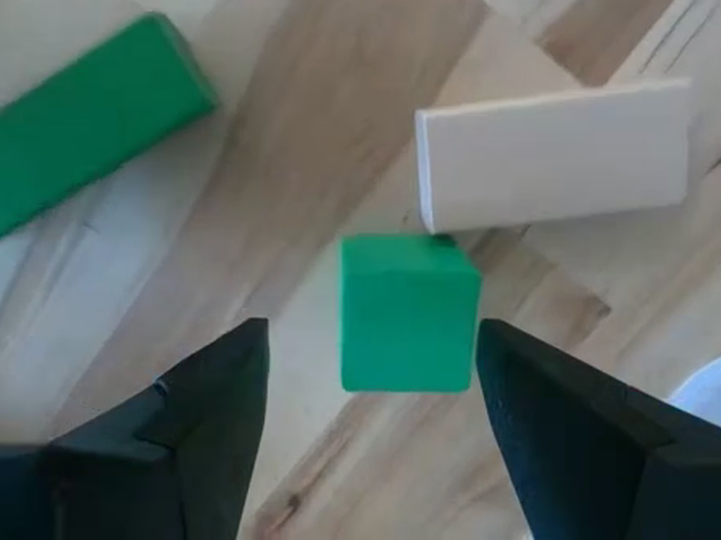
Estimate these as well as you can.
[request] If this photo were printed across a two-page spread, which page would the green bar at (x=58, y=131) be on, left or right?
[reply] Left
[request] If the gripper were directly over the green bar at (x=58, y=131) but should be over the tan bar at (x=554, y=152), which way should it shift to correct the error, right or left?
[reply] Right
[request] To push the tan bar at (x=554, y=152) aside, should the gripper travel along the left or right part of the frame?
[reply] Right
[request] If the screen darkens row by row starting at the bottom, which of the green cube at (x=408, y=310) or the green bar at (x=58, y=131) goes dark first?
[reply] The green cube
